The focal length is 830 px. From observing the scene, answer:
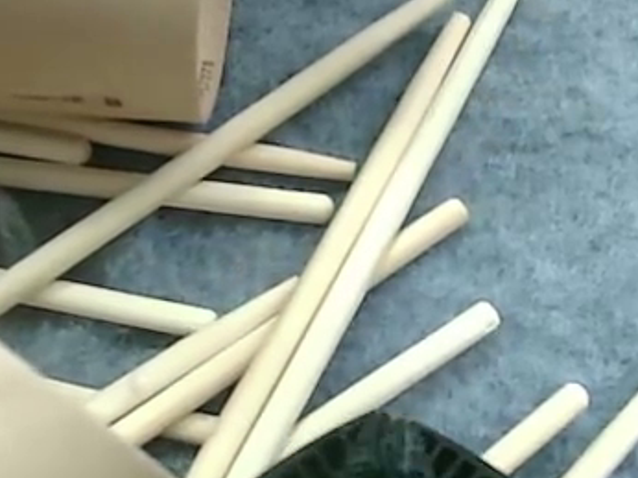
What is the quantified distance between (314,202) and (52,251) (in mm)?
47

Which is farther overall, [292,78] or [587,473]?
[292,78]

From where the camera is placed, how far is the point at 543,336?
15.0 centimetres

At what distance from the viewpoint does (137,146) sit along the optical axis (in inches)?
6.51

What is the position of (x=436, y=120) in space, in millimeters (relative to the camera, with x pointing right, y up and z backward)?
(22, 23, -159)

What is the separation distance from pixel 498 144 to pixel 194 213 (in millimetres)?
60

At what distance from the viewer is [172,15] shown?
0.128 m

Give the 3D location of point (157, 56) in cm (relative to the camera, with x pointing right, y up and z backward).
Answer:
(-2.4, 2.7, -13.2)

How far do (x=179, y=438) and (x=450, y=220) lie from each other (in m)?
0.062

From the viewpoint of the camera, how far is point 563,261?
6.06 inches

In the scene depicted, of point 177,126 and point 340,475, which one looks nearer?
point 340,475

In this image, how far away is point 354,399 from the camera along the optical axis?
0.143m

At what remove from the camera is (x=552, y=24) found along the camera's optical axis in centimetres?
17.0

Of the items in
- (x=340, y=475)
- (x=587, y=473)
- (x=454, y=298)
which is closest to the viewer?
(x=340, y=475)

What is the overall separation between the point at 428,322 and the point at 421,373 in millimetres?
12

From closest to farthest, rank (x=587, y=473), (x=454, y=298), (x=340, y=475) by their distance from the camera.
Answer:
(x=340, y=475), (x=587, y=473), (x=454, y=298)

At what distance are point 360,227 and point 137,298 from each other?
0.138 ft

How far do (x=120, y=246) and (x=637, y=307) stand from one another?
0.320 ft

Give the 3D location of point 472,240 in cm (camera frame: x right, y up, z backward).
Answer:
(2.9, 0.0, -15.7)

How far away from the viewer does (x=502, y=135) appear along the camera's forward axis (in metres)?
0.163

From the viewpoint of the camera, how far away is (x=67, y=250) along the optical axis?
15.8cm

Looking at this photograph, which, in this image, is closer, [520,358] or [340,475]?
[340,475]

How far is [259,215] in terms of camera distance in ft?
0.530
